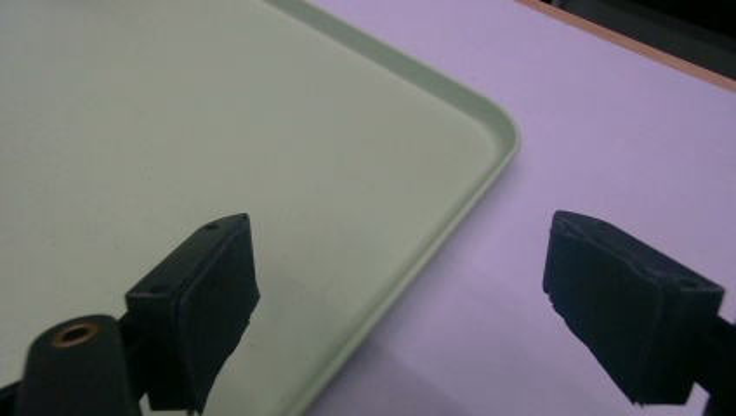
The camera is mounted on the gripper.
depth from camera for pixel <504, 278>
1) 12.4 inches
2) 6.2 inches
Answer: 2)
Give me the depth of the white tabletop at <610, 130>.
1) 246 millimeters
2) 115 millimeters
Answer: 1)
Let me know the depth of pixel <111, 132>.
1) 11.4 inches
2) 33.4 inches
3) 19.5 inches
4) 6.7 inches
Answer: 4)
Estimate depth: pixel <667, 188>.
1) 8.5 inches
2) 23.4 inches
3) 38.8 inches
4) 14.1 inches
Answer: 1)
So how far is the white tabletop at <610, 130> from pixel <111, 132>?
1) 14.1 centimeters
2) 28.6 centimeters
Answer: 2)
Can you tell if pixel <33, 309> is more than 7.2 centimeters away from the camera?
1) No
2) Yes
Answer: 2)
